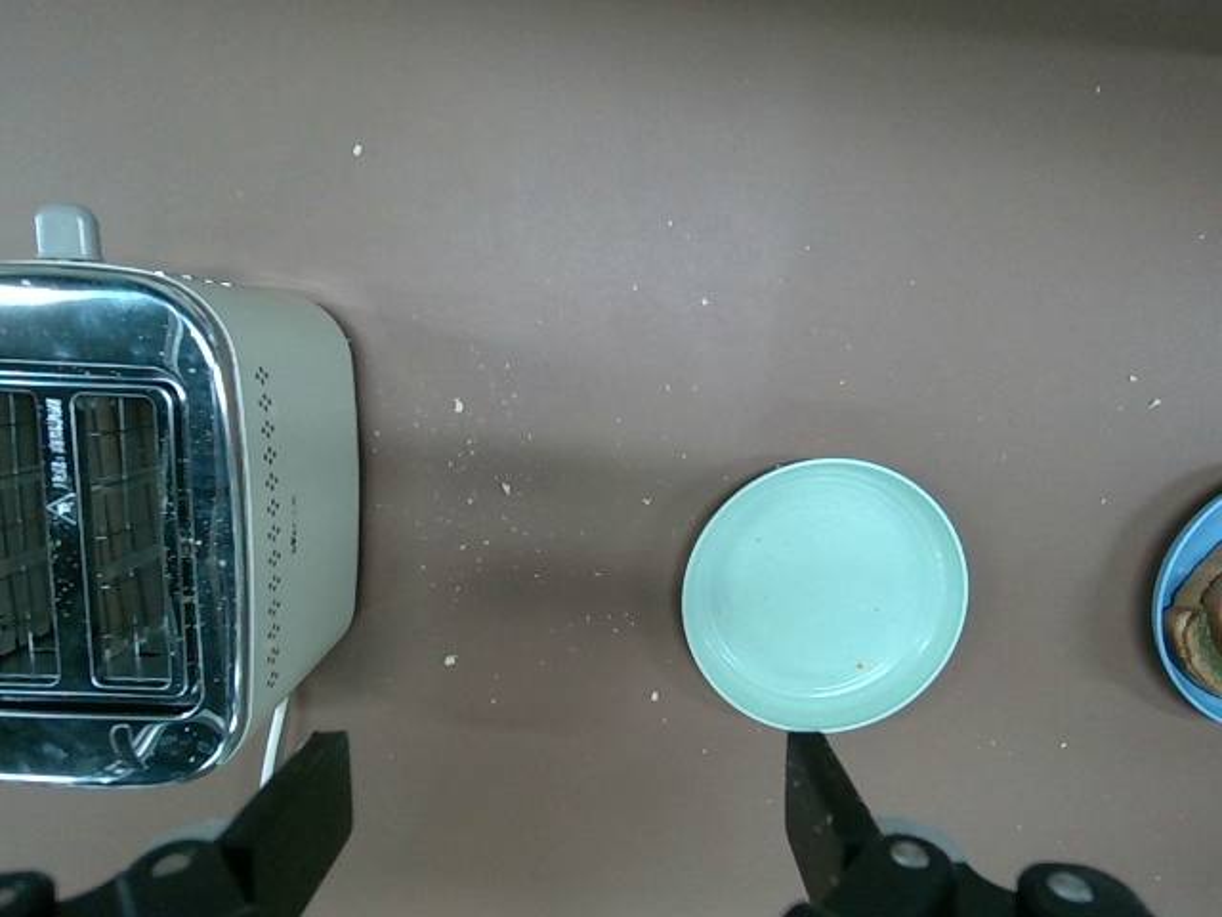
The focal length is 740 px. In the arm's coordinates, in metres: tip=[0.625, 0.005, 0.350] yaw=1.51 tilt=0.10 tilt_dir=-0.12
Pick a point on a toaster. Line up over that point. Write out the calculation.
Toaster: pixel (180, 409)
Going straight down, the gripper lands at: (604, 460)
Offset right in the image: about -0.182 m
Offset up in the image: about 0.060 m
Image right, in the arm's axes = (cos(yaw), sin(yaw)) = (cos(1.51), sin(1.51)) = (0.061, 0.998)
Image up, in the arm's axes = (-sin(yaw), cos(yaw)) = (-0.998, 0.061)
Move = offset right * image right + offset up * image up = -0.182 * (0.061, 0.998) + 0.060 * (-0.998, 0.061) = (-0.071, -0.178) m
Goal = tip + move = (0.625, 0.005) + (-0.071, -0.178) = (0.554, -0.173) m
Length of the move = sqrt((-0.071)^2 + (-0.178)^2) = 0.192 m
Lined up already (within 0.02 m)? 0.192 >= 0.02, so no
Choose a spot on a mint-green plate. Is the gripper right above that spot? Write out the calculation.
Mint-green plate: pixel (825, 583)
Going straight down, the gripper lands at: (604, 460)
Offset right in the image: about 0.155 m
Offset up in the image: about -0.091 m
Image right, in the arm's axes = (cos(yaw), sin(yaw)) = (cos(1.51), sin(1.51)) = (0.061, 0.998)
Image up, in the arm's axes = (-sin(yaw), cos(yaw)) = (-0.998, 0.061)
Move = offset right * image right + offset up * image up = 0.155 * (0.061, 0.998) + (-0.091) * (-0.998, 0.061) = (0.100, 0.149) m
Goal = tip + move = (0.625, 0.005) + (0.100, 0.149) = (0.725, 0.154) m
Length of the move = sqrt(0.100^2 + 0.149^2) = 0.179 m
Lined up (within 0.02 m)? 0.179 >= 0.02, so no
